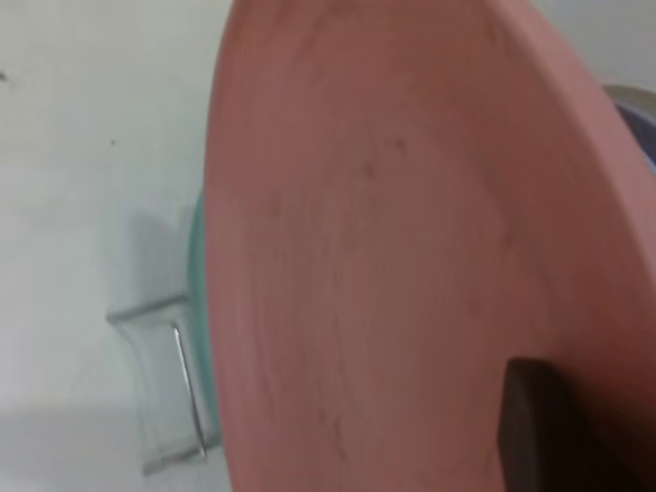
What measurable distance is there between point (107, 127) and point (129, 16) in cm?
7.8

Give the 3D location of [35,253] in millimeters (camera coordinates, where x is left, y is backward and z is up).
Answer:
(157, -345, -1)

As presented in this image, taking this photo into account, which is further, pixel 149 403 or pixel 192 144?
pixel 192 144

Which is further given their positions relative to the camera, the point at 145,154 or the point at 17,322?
the point at 145,154

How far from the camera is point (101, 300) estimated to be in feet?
1.169

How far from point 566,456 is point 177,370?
1.006 feet

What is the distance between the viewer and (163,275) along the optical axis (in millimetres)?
376

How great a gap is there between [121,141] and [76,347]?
0.126m

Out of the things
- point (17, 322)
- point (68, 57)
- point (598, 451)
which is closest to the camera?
point (598, 451)

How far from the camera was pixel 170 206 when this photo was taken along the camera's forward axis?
388 mm

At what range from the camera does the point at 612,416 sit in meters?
0.102

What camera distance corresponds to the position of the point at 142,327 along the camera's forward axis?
36.4 centimetres

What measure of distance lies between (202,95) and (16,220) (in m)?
0.142

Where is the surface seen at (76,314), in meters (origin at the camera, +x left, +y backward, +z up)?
(0.137, -0.349, -0.035)

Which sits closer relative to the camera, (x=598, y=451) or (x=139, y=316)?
(x=598, y=451)

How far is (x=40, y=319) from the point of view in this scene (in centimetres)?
33.9

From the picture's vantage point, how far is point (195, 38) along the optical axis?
420 mm

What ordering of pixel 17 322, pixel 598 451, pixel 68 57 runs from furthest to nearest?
pixel 68 57
pixel 17 322
pixel 598 451

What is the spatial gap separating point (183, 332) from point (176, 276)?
35mm

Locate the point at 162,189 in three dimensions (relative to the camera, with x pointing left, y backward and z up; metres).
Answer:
(0.099, -0.387, 0.039)

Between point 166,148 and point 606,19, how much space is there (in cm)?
50.7

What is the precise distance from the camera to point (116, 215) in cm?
37.0

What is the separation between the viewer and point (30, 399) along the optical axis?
32.9 centimetres
